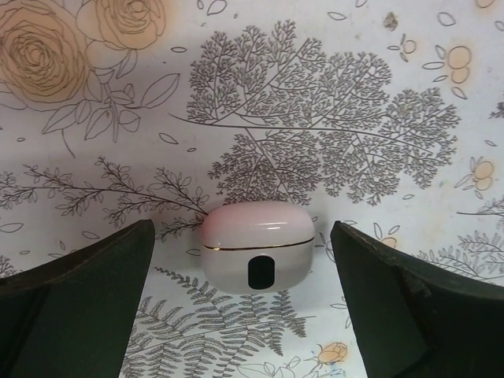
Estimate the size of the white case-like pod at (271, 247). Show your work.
Actual size ≈ 5.0 cm
Opposite edges: (201, 247), (312, 247)
Apparent size = 312 − 201 = 111 px
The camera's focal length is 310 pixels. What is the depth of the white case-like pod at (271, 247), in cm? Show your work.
Distance from the camera = focal length × actual size ÷ apparent size = 310 × 5.0 ÷ 111 = 14.0 cm
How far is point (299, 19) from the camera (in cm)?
12.6
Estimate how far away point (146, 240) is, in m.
0.139
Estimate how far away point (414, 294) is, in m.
0.078
